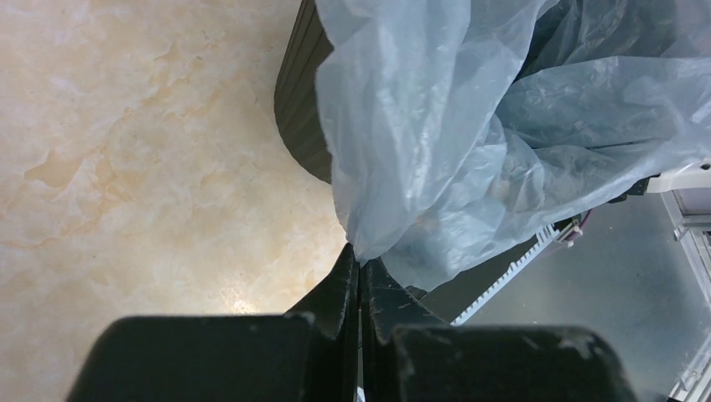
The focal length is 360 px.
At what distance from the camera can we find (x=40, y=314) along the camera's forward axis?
30.3cm

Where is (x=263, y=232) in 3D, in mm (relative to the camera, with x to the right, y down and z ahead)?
(-104, 33, 383)

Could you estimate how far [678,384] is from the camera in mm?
647

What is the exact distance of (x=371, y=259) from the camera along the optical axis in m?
0.119

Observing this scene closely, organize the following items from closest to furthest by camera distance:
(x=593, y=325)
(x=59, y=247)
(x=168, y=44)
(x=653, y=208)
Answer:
(x=59, y=247) < (x=168, y=44) < (x=593, y=325) < (x=653, y=208)

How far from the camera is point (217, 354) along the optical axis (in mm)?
31

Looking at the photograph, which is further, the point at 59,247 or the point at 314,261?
the point at 314,261

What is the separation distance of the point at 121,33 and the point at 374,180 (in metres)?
0.361

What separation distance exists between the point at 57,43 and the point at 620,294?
32.36 inches

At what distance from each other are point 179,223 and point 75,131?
0.390 ft

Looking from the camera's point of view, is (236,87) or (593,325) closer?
(236,87)

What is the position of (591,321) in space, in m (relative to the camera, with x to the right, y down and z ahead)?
(0.367, 0.192, 0.572)

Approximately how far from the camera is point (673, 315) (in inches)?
26.11

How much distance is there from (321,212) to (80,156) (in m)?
0.232

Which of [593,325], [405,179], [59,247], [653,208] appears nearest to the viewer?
[405,179]

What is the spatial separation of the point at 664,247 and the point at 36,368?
918 mm

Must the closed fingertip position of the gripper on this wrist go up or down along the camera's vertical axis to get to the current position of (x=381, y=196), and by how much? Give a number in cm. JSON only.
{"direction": "up", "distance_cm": 2.1}

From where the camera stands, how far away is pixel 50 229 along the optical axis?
0.309m

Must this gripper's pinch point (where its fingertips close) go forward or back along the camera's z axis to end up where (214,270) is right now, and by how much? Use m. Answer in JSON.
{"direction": "forward", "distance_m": 0.212}

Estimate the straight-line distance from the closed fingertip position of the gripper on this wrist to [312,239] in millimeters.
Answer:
263

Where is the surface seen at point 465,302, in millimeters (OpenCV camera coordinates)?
(137, 134, 475)

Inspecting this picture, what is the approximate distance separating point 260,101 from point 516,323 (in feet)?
1.468

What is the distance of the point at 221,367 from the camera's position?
0.100 ft

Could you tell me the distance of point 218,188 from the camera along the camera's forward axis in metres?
0.368

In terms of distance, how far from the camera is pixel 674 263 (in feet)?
2.229

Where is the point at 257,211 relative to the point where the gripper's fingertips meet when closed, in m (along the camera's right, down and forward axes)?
(-0.110, -0.008, 0.233)

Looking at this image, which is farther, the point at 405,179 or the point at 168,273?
the point at 168,273
